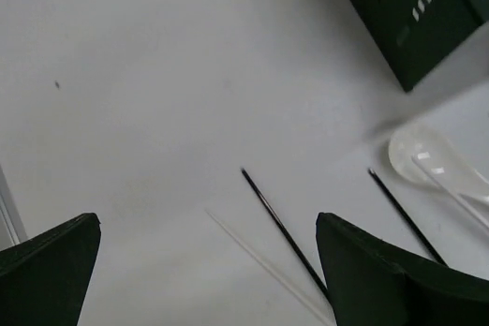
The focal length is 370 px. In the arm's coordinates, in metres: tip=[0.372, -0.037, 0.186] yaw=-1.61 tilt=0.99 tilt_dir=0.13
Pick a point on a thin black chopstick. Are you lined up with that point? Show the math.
Thin black chopstick: pixel (294, 246)
Spot straight below the gripper: (260, 214)
Error right in the picture: about 0.028 m
Error up in the picture: about -0.026 m
Picture right, in the arm's axes = (cos(yaw), sin(yaw)) = (cos(-1.61), sin(-1.61)) = (-0.039, -0.999)
Picture up, in the arm's axes = (-sin(yaw), cos(yaw)) = (0.999, -0.039)
Move = error right * picture right + error up * picture up = 0.028 * (-0.039, -0.999) + (-0.026) * (0.999, -0.039) = (-0.027, -0.027) m
Target = tip + move = (0.372, -0.037) + (-0.027, -0.027) = (0.345, -0.064) m
Distance to move = sqrt((-0.027)^2 + (-0.027)^2) = 0.038 m
Lined up (within 0.02 m)? 0.038 >= 0.02, so no
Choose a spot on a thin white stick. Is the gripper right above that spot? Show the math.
Thin white stick: pixel (255, 255)
Spot straight below the gripper: (260, 214)
Error right in the picture: about -0.006 m
Error up in the picture: about -0.034 m
Picture right, in the arm's axes = (cos(yaw), sin(yaw)) = (cos(-1.61), sin(-1.61)) = (-0.039, -0.999)
Picture up, in the arm's axes = (-sin(yaw), cos(yaw)) = (0.999, -0.039)
Move = error right * picture right + error up * picture up = -0.006 * (-0.039, -0.999) + (-0.034) * (0.999, -0.039) = (-0.034, 0.007) m
Target = tip + move = (0.372, -0.037) + (-0.034, 0.007) = (0.338, -0.030) m
Distance to move = sqrt((-0.034)^2 + 0.007^2) = 0.035 m
Lined up (within 0.02 m)? 0.035 >= 0.02, so no
